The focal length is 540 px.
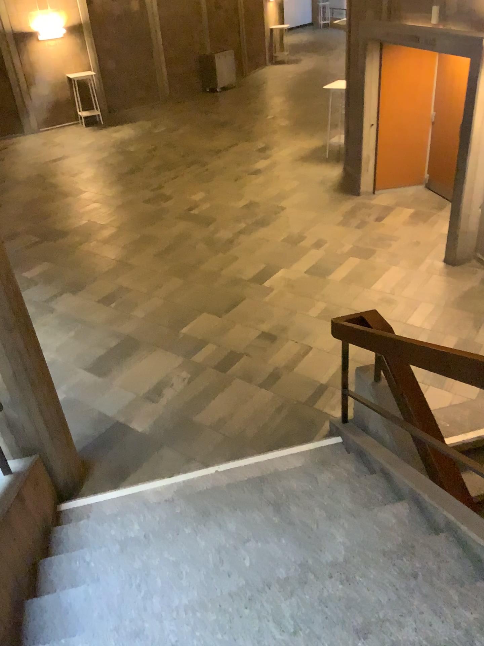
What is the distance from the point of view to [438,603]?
2010 mm

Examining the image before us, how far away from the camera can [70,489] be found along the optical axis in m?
3.52

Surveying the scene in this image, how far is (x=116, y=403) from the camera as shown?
14.6 feet

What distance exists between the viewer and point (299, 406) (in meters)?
4.22

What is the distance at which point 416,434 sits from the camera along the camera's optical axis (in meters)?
3.06

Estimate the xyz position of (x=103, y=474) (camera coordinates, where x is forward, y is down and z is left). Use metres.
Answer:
(3.75, 1.11, 0.96)

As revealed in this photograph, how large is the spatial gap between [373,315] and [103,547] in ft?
6.65

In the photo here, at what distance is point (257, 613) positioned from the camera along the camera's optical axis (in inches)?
83.6

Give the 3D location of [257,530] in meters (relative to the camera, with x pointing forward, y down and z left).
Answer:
(2.73, 1.09, -0.08)

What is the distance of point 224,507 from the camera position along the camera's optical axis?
305cm

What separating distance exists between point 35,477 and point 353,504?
1.81m

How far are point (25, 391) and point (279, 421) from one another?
187 cm

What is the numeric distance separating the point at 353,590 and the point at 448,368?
97 cm

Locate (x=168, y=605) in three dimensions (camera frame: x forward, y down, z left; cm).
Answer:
(226, 122, 30)

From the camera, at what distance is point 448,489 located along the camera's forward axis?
2861mm

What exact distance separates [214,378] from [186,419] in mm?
542

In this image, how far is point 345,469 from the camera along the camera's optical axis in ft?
10.6

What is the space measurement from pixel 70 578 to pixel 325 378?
8.34ft
